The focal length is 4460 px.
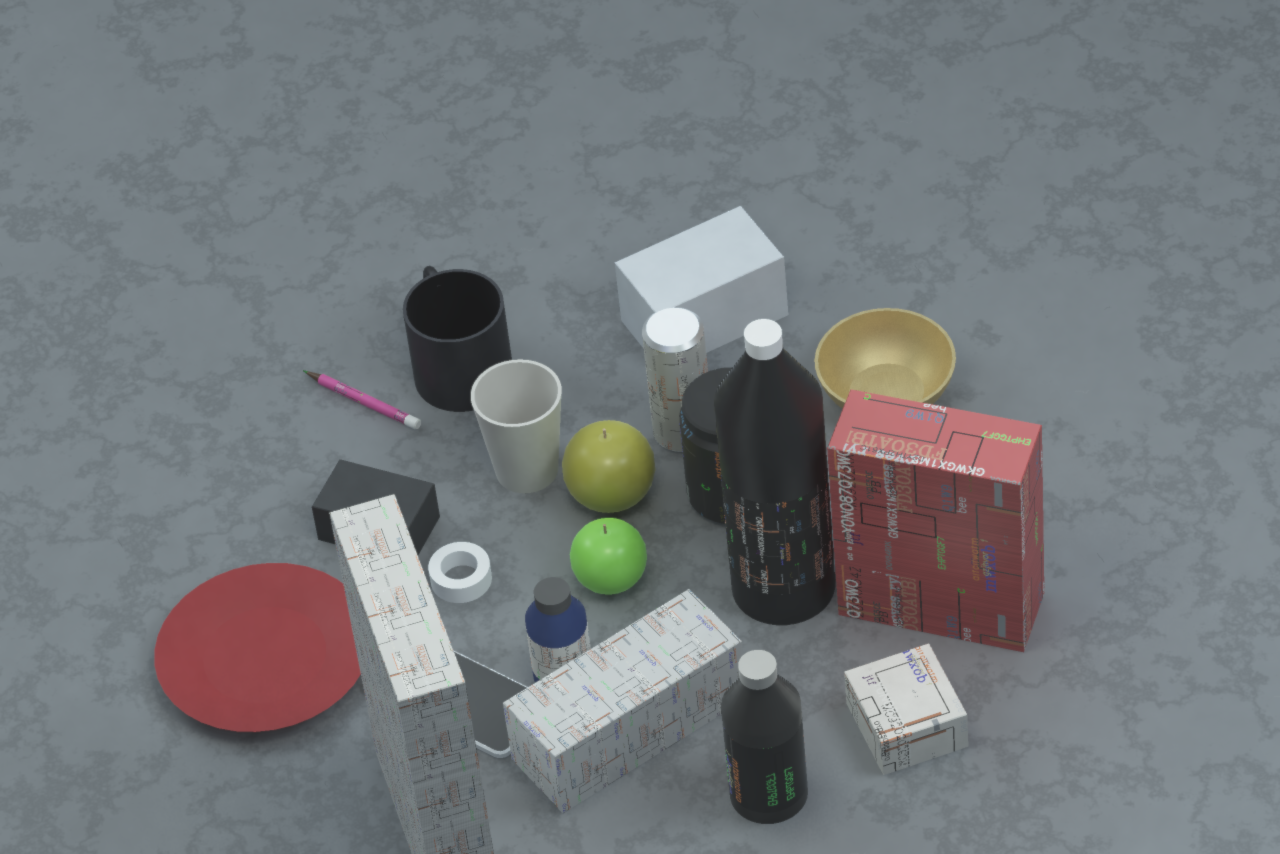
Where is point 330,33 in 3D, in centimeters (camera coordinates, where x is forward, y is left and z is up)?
(428.7, 29.7, 37.8)

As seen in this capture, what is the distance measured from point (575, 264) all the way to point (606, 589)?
16.19 inches

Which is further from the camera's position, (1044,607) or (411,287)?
(411,287)

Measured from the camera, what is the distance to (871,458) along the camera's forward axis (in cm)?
358.6

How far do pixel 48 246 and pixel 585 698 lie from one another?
2.663 feet

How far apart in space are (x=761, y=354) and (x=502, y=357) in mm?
436

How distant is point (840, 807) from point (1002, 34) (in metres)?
0.924

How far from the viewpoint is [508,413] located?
3.873 m

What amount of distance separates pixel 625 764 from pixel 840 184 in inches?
27.58

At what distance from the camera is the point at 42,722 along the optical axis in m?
3.737

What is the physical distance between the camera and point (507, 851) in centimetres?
360.9

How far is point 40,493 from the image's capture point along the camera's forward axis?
12.835 ft

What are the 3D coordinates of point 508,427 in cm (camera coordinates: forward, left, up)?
(379.0, 11.2, 0.0)

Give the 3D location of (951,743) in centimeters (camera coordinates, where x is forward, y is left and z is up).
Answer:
(363.2, -25.4, -25.8)

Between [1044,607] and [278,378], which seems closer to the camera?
[1044,607]

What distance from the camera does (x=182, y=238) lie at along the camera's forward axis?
4113mm

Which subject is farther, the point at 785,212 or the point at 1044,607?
the point at 785,212

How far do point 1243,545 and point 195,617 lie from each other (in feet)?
2.917

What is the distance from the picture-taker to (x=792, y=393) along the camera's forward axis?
3.569 meters

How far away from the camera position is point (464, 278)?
12.914 feet

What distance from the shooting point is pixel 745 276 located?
12.871 feet
